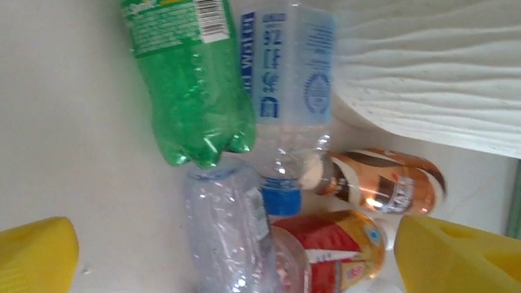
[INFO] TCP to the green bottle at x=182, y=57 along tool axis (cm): 10.6
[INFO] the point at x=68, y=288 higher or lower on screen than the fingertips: lower
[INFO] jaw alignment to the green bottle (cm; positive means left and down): (2.6, -1.3)
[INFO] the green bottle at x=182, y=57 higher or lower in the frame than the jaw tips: higher
